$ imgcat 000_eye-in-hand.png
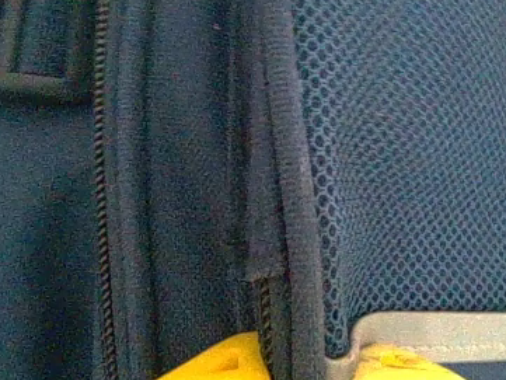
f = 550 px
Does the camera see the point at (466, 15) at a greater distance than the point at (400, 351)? Yes
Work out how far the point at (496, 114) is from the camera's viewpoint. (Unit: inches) 4.3 inches
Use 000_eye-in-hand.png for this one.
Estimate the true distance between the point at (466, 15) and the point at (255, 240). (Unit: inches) 2.6 inches
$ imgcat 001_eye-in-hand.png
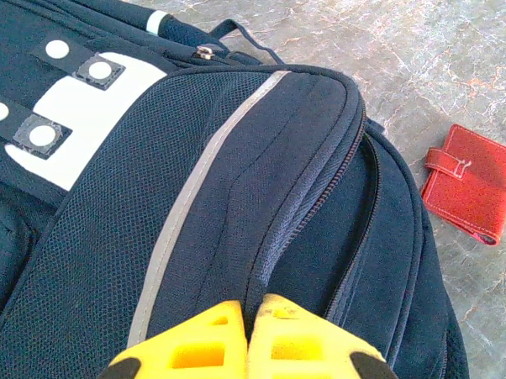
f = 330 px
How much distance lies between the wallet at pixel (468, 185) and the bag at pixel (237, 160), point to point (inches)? 10.7 inches
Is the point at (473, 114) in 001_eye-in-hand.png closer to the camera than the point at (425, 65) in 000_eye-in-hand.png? No
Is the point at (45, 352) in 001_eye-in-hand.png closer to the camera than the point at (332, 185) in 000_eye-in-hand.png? No
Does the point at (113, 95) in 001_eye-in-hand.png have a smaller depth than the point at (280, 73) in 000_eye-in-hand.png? No
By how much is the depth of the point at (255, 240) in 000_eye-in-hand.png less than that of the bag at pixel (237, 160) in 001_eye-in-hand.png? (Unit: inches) 2.2 inches
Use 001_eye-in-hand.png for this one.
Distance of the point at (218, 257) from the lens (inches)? 4.7 inches
